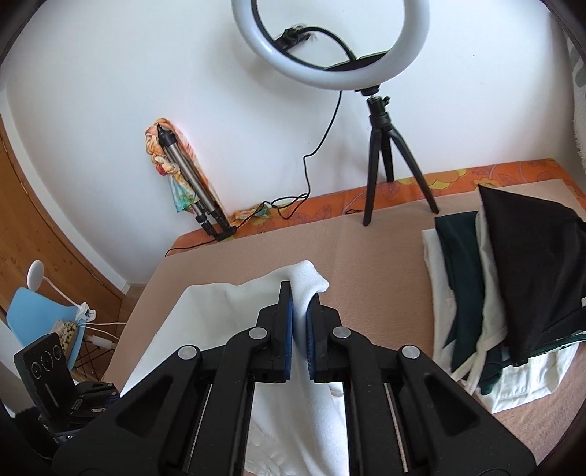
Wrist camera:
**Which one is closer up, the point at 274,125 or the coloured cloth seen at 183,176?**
It's the point at 274,125.

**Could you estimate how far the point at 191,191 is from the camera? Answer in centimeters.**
The depth is 49.4 centimeters.

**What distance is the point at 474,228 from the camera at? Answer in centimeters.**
Roughly 21.4 centimeters from the viewpoint.

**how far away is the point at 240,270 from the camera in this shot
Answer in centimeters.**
Estimated at 44.1 centimeters.

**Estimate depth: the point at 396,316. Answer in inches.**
9.8 inches or so.

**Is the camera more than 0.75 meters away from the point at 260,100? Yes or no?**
No.

